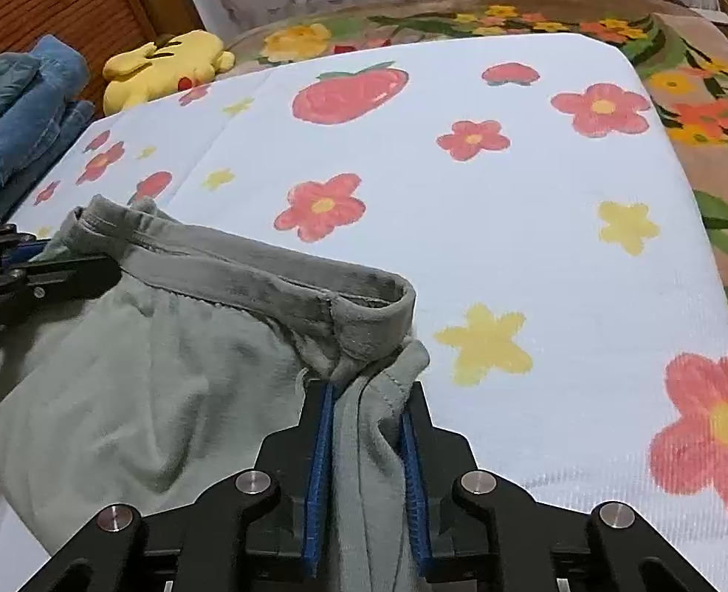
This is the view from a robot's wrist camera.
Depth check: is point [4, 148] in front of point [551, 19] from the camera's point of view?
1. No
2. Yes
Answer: 2. Yes
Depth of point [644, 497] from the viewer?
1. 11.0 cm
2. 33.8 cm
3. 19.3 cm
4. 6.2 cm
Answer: 1. 11.0 cm
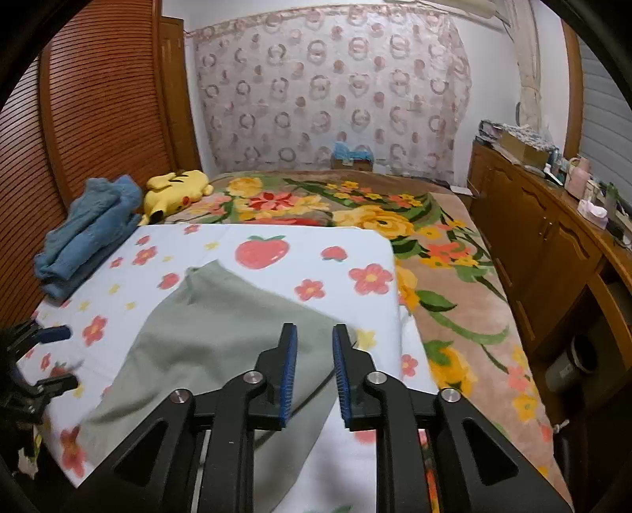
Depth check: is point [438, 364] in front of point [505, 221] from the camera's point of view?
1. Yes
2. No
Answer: 1. Yes
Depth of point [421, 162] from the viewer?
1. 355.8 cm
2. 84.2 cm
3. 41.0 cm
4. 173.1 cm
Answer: 4. 173.1 cm
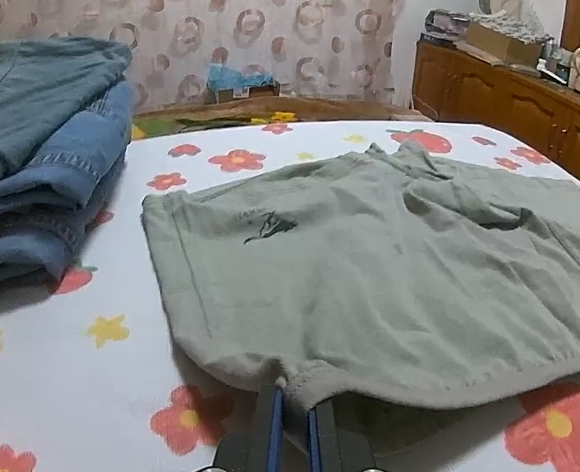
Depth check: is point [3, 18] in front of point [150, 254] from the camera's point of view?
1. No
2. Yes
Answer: 1. No
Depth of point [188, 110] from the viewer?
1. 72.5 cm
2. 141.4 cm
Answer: 2. 141.4 cm
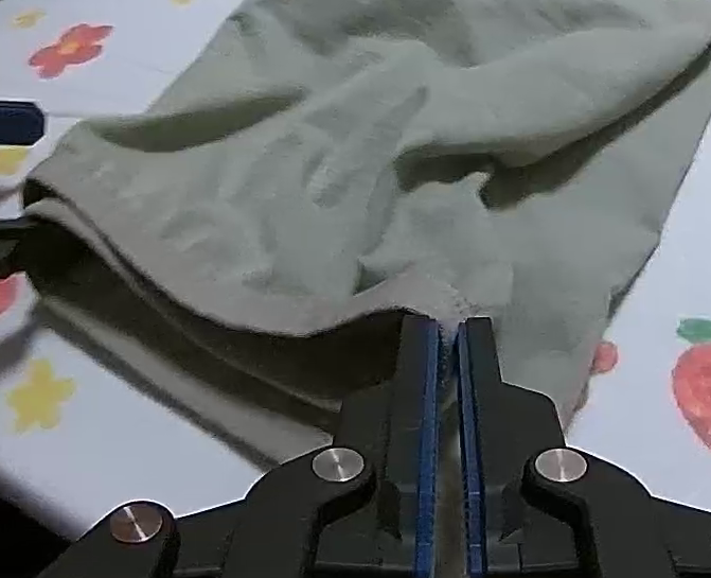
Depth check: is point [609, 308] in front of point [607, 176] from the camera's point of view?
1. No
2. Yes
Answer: 2. Yes
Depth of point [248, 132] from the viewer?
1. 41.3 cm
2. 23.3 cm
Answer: 2. 23.3 cm
